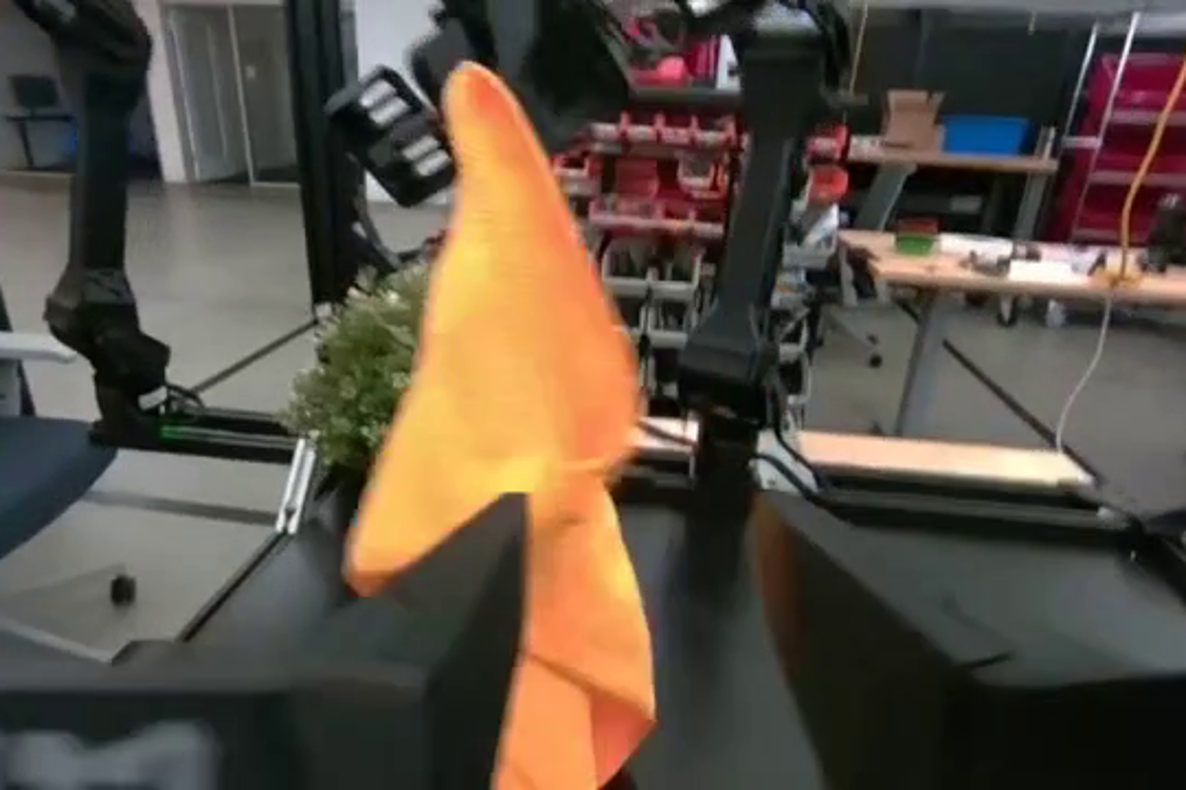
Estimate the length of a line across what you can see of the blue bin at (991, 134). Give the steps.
Physical span ≈ 44.3 cm
Edges: (945, 134), (1026, 134)
Span in the image = 1026 - 945 = 81 px
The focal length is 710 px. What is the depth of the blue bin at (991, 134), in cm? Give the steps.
Distance from the camera = focal length · physical span / span in the image = 710 · 44.3 / 81 = 388.3 cm
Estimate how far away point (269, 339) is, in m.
3.141
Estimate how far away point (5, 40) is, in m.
4.357
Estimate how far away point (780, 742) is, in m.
0.406
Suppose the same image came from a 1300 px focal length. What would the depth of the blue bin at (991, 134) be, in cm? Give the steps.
Distance from the camera = focal length · physical span / span in the image = 1300 · 44.3 / 81 = 711.0 cm
